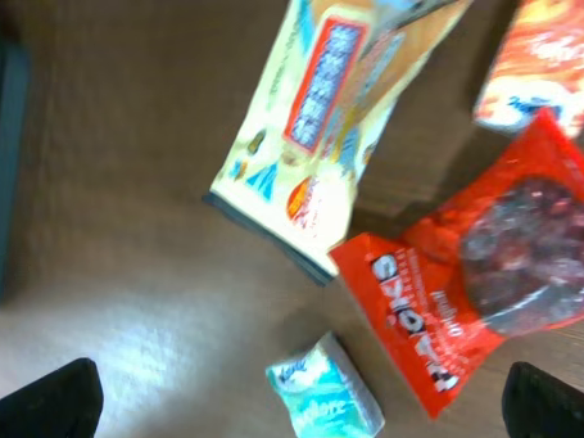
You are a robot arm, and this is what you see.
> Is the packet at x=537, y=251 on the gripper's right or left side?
Right.
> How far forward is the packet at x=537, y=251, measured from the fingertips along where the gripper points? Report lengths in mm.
124 millimeters.
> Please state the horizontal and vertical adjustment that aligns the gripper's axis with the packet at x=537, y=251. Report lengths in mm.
Right: 124 millimeters and down: 30 millimeters.
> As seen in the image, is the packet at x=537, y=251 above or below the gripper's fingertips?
Above.
